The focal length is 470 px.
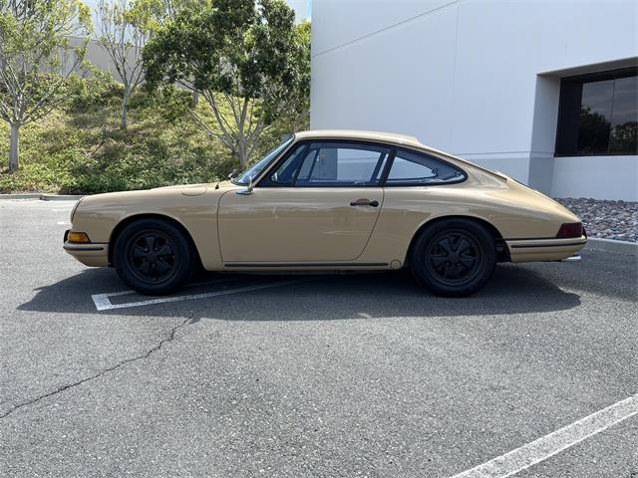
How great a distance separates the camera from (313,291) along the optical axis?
427cm

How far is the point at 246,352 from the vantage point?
2957mm

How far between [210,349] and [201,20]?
15445 millimetres

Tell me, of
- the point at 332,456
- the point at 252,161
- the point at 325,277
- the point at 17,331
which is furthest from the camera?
the point at 252,161

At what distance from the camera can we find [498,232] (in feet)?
13.0

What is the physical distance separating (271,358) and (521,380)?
1431 millimetres

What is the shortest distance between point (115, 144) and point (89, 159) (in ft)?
6.53

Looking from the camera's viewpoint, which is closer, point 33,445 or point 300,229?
point 33,445

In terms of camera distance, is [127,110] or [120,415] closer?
[120,415]

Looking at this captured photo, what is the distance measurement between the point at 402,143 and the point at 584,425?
2.61 m

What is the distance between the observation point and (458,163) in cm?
419

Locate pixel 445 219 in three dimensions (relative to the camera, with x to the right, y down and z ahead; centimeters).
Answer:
(105, -16, 395)

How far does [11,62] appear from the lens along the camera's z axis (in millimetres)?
14156

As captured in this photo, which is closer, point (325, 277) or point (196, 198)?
point (196, 198)

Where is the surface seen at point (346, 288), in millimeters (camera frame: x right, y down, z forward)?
(252, 453, 4363)

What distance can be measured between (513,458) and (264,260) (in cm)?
248

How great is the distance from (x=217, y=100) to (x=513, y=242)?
19048mm

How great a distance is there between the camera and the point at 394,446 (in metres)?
2.04

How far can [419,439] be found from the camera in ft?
6.84

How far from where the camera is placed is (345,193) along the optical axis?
3916 mm

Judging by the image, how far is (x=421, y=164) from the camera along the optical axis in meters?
4.13

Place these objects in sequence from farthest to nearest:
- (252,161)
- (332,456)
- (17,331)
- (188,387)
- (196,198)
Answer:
(252,161) > (196,198) > (17,331) > (188,387) > (332,456)

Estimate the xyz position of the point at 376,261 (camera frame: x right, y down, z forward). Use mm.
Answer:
(483, 189, 4004)
